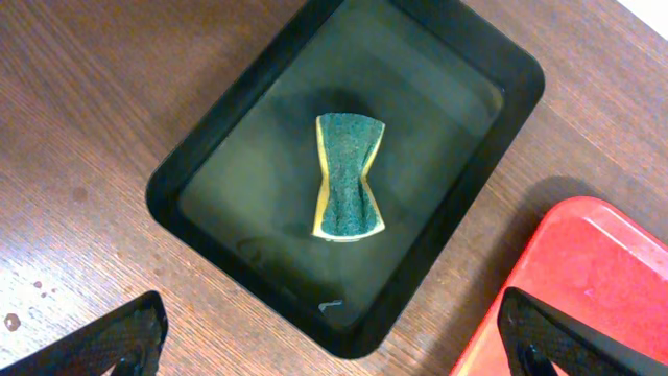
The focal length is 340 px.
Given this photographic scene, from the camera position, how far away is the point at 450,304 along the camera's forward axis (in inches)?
10.80

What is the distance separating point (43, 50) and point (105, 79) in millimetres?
52

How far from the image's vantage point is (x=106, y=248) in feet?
0.816

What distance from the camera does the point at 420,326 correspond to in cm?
26.9

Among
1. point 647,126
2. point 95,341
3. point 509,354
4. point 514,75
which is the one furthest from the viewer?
point 647,126

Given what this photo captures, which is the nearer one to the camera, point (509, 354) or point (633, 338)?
point (509, 354)

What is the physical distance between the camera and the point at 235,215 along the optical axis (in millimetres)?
261

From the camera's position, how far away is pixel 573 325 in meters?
0.071

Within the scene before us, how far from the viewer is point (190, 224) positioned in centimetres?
25.4

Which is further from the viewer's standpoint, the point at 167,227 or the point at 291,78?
the point at 291,78

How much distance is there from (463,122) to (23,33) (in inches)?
14.35

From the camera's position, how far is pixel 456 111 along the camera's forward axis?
29.8 centimetres

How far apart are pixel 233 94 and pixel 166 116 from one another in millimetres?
65

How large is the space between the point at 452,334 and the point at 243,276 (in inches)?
6.77

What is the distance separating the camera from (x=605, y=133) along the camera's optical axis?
316 mm

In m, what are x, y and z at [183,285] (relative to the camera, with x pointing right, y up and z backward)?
(-0.114, -0.072, -0.252)

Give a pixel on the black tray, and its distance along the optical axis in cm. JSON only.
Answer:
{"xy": [209, 157], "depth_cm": 26.3}

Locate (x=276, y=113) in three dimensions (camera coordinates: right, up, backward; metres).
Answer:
(-0.049, 0.062, -0.277)
